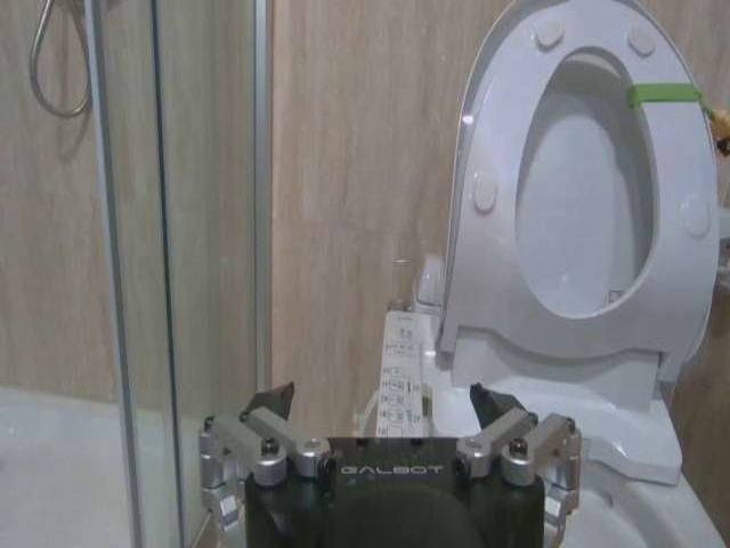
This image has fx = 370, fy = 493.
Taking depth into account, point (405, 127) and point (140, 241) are 591 mm apart.
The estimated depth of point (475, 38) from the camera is 843 mm.
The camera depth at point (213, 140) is 740 mm.
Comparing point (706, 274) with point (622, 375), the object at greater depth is point (622, 375).
